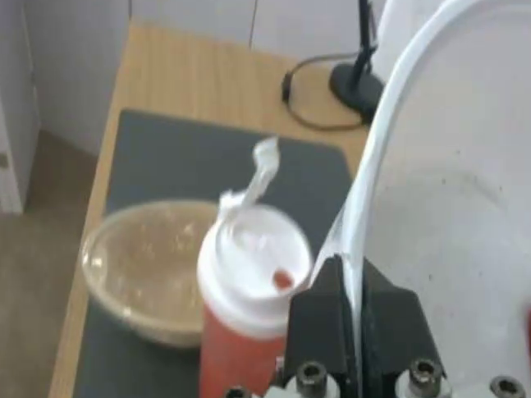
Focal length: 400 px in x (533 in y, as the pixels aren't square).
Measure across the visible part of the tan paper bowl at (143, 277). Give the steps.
Physical size ~ 13.0 cm
Edges: (136, 332), (153, 202)
Size in the image = sqrt((153 - 136)**2 + (332 - 202)**2) = 131 px
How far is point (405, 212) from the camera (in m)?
0.194
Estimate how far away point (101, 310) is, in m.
0.435
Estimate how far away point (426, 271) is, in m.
0.199
